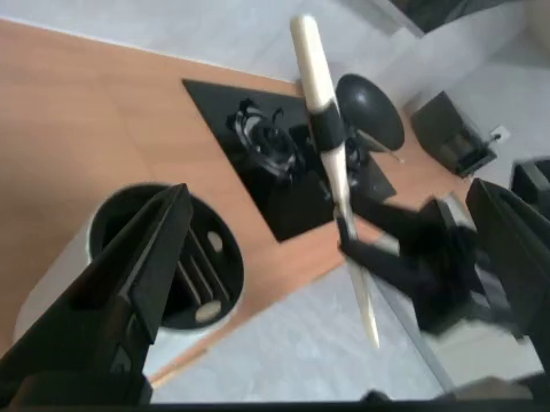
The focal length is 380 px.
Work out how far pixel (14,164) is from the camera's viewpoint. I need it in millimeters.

467 millimeters.

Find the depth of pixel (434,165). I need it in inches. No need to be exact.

66 inches.

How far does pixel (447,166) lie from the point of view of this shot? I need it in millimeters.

1765 millimeters.

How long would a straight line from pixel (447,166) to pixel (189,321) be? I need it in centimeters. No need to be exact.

177 centimeters.

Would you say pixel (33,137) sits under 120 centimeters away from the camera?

Yes.

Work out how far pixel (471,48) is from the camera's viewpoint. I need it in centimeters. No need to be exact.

158 centimeters.

